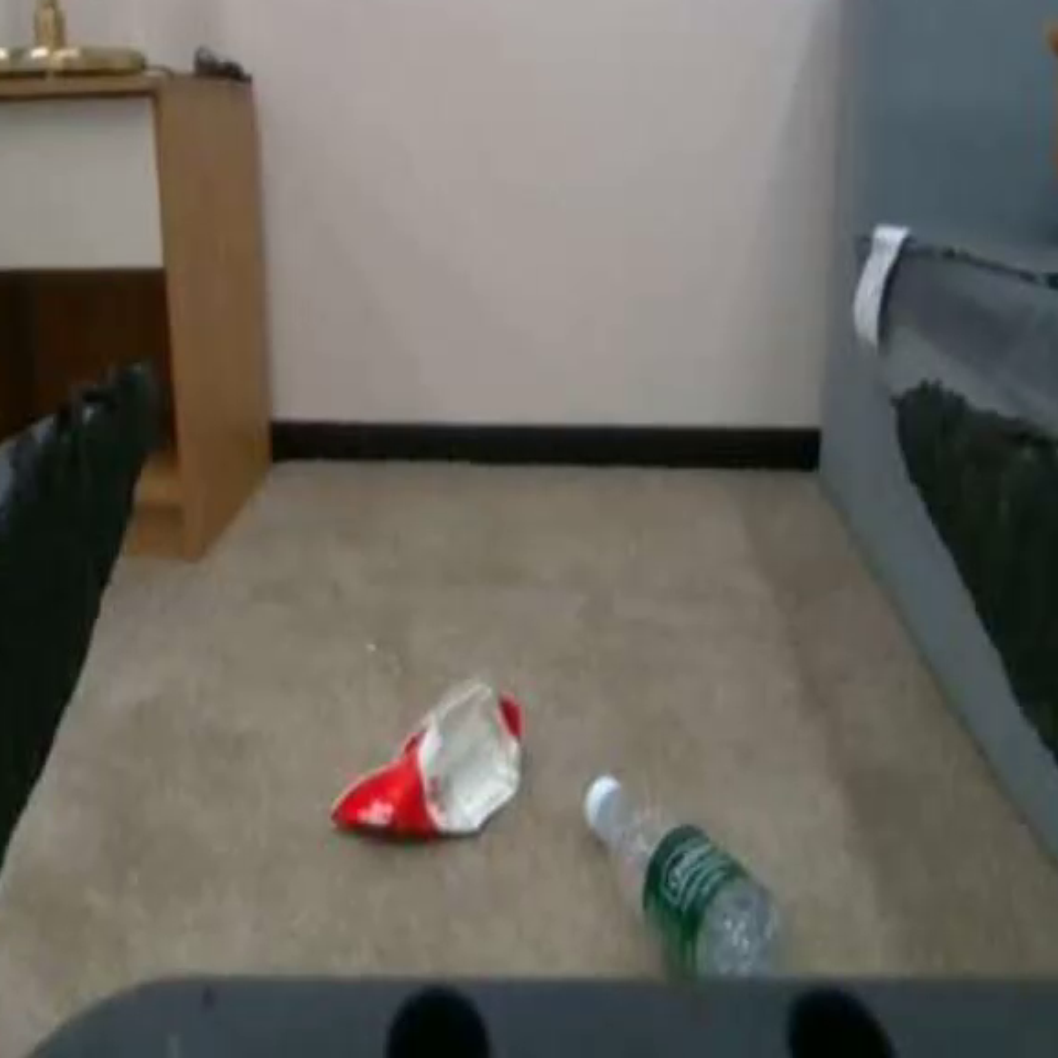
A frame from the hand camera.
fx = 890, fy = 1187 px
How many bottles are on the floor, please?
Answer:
One
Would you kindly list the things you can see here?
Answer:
There is a crumpled wrapper and a plastic bottle on a carpet, with a wooden furniture piece holding a brass-coloured base, a pale wall with a dark baseboard, and a grey panel on the right.
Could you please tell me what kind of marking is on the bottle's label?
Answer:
White lettering on green
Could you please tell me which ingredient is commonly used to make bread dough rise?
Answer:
Yeast
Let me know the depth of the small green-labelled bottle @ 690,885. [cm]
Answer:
It's 56.4cm away.
